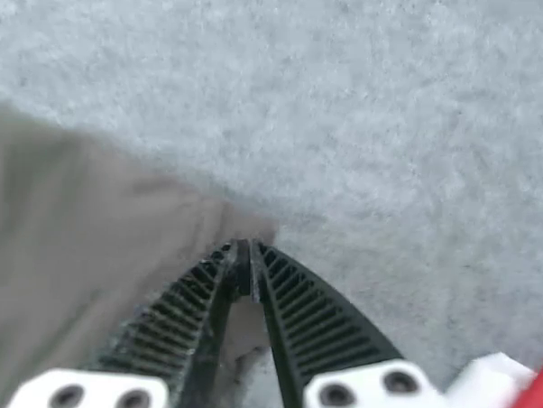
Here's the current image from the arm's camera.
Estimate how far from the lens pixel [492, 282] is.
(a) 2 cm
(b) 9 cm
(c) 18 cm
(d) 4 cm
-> (c)
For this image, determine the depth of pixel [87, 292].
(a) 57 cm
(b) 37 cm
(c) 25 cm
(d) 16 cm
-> (d)
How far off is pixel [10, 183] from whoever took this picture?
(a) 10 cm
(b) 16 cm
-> (b)
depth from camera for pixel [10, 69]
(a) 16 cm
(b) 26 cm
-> (a)
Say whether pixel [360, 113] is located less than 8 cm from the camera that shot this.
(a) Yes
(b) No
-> (b)
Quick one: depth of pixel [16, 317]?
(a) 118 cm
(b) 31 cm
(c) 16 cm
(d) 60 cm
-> (c)
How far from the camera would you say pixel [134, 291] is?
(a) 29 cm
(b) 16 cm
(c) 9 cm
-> (b)
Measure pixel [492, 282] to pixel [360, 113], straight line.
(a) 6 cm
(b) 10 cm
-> (b)
